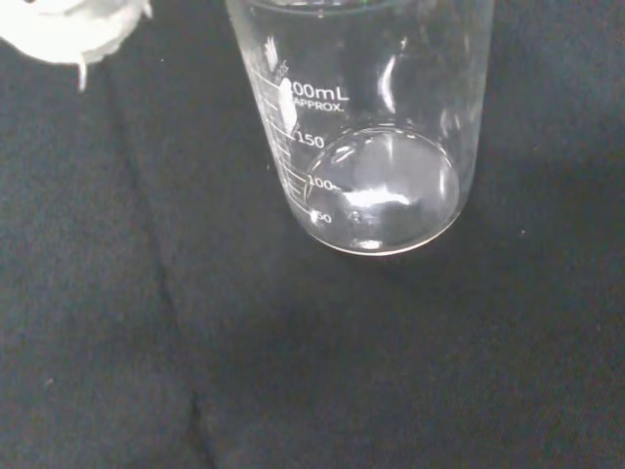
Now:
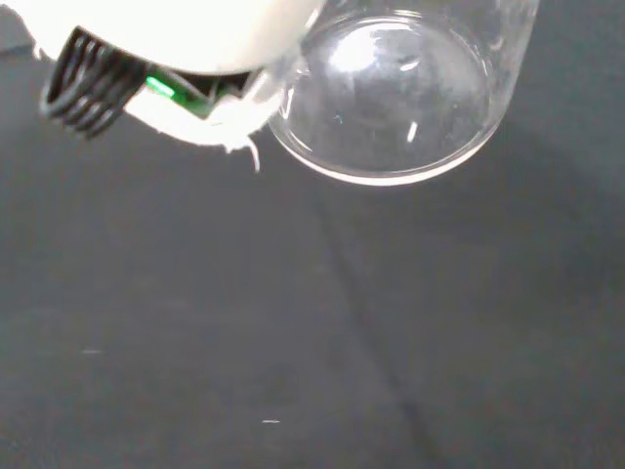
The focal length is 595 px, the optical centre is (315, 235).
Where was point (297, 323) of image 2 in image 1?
[46, 188]
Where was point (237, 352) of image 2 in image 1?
out of view
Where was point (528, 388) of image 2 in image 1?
[310, 239]
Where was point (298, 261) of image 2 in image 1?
[57, 113]
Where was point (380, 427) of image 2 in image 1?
[129, 300]
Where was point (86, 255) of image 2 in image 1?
out of view
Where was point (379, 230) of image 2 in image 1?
[161, 67]
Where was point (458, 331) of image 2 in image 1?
[238, 181]
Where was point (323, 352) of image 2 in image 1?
[73, 219]
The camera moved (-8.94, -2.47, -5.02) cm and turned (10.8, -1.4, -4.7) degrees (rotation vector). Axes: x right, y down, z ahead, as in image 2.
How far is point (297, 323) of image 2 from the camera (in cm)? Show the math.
Same point in image 1: (46, 188)
Lens distortion: small
Corrected for the turn = (46, 188) rotated by (-10.8, 1.4, 4.7) degrees = (64, 279)
Shift in x = 64 - 297 = -233 px
Pixels from centre = 64 - 315 = -251 px
Depth = (focal length · move right - pixels from centre · move ahead) / shift = (595 · (-8.94) - (-251) · (-5.02)) / (-233) = (-5319.3 - 1260.02) / (-233) = -6579.32 / (-233) = 28.2 cm
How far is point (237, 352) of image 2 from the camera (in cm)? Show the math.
Same point in image 1: out of view, so can't triangulate
Depth by eye ≈ 27.8 cm
